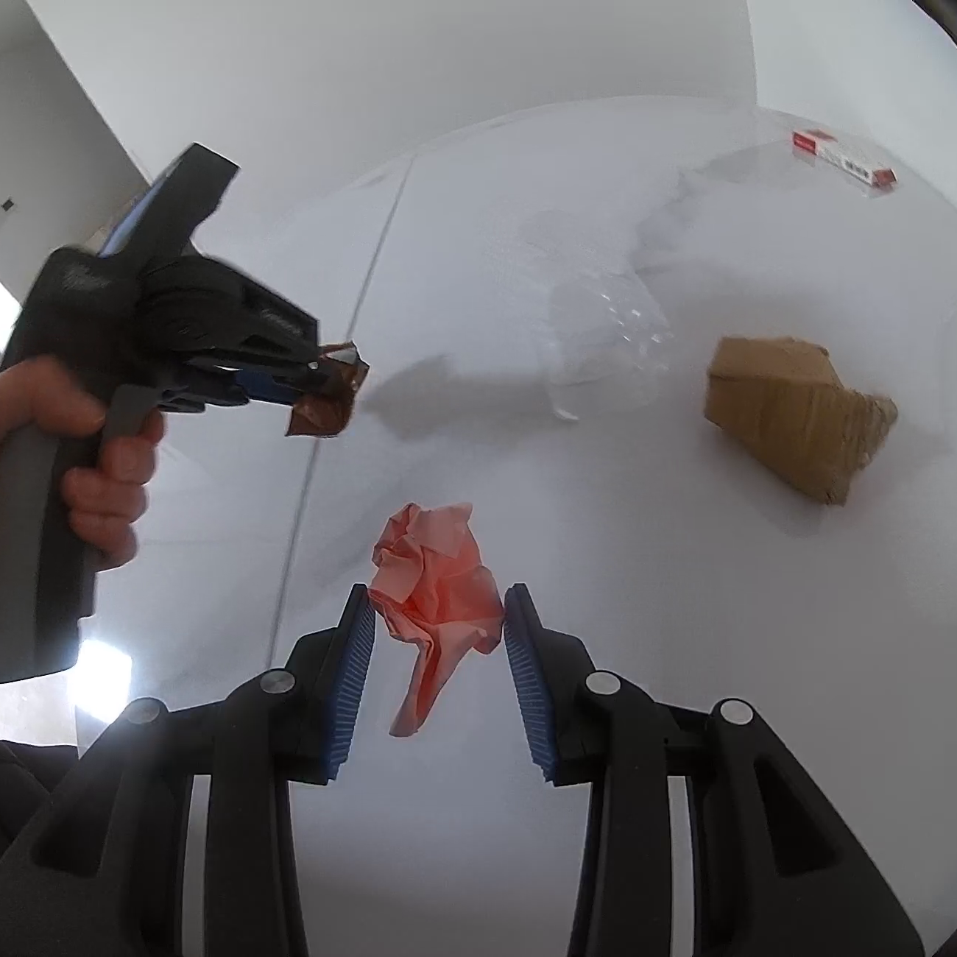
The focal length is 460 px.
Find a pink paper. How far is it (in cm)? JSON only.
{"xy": [435, 596], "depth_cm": 11.1}
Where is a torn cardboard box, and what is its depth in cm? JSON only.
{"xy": [774, 393], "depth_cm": 15.5}
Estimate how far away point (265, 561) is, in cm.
24.6
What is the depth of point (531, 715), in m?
0.084
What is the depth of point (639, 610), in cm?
17.2
